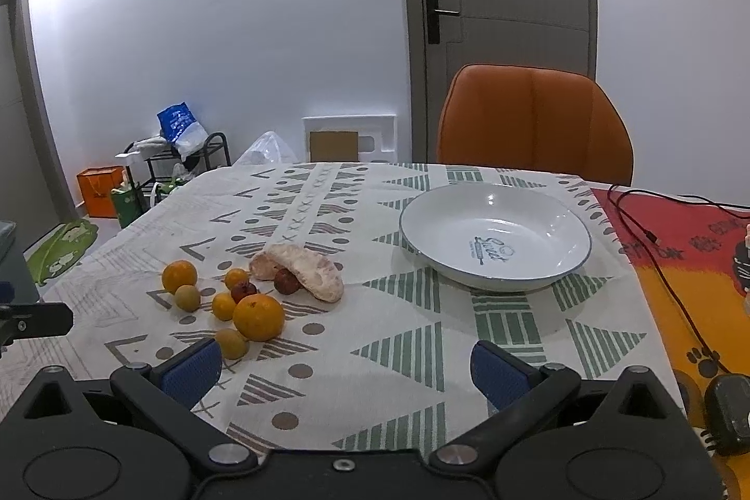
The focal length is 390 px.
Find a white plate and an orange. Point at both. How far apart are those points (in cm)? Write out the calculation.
White plate: at (490, 237), depth ~ 42.1 cm
Orange: at (259, 315), depth ~ 30.8 cm
Gap across the image ~ 24.4 cm
Depth gap = 42.1 - 30.8 = 11.3 cm
Distance = sqrt(gap across the image**2 + depth gap**2) = sqrt(24.4**2 + 11.3**2) = 26.9 cm
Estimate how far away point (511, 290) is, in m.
0.32
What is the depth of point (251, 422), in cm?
24.7
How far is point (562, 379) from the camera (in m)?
0.08
